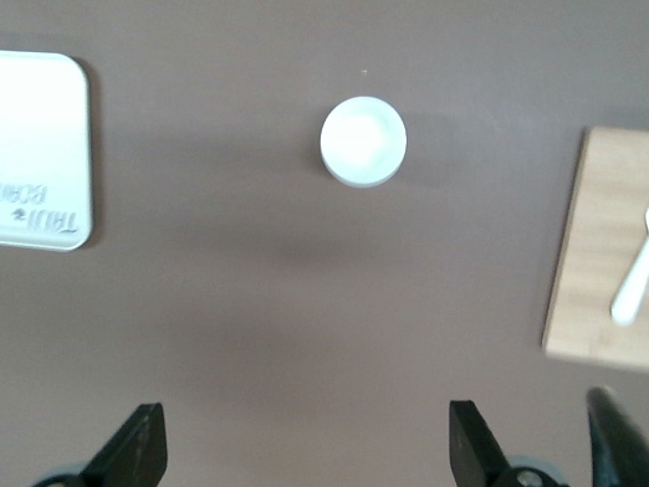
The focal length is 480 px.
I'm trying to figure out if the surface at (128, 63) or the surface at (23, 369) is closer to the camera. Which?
surface at (128, 63)
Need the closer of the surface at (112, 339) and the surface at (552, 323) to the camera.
surface at (552, 323)
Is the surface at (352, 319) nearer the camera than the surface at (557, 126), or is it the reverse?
surface at (557, 126)
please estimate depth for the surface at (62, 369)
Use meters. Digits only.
0.617
